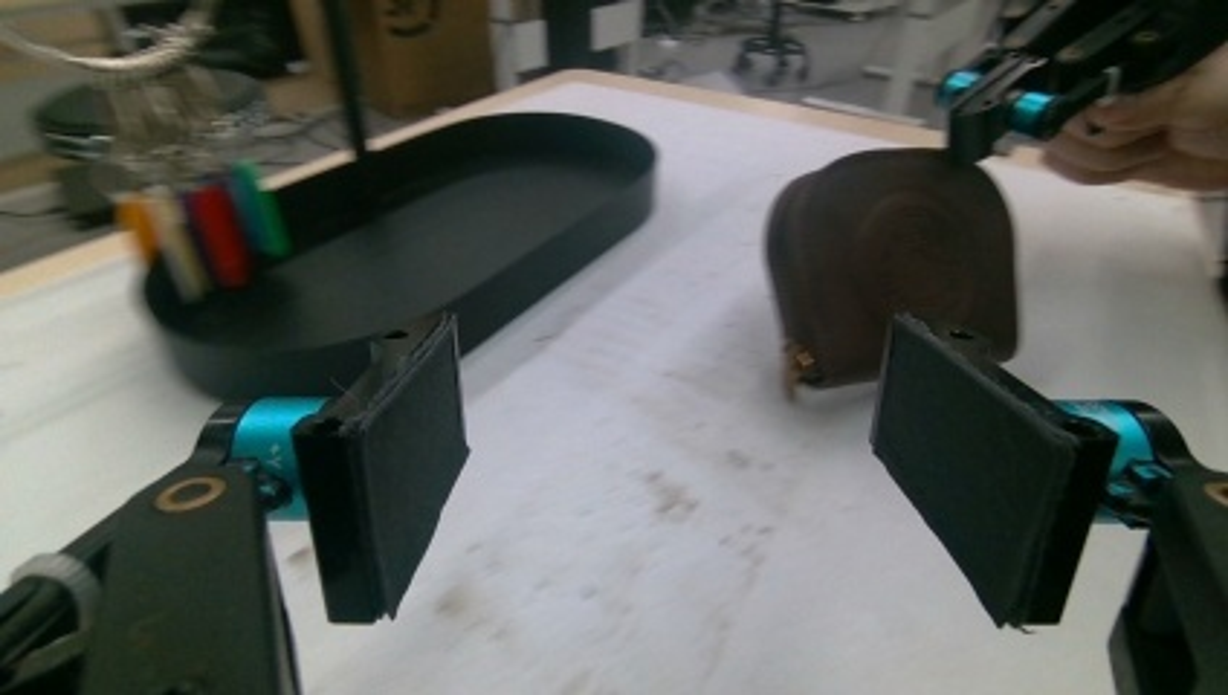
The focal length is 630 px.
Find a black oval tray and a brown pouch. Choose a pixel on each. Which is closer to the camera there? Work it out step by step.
Black oval tray: at (450, 224), depth ~ 36.9 cm
Brown pouch: at (887, 224), depth ~ 22.9 cm
Compare the depths: 22.9 < 36.9
Closer: brown pouch
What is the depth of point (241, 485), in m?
0.07
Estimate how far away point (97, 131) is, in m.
0.86
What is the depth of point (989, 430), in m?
0.08
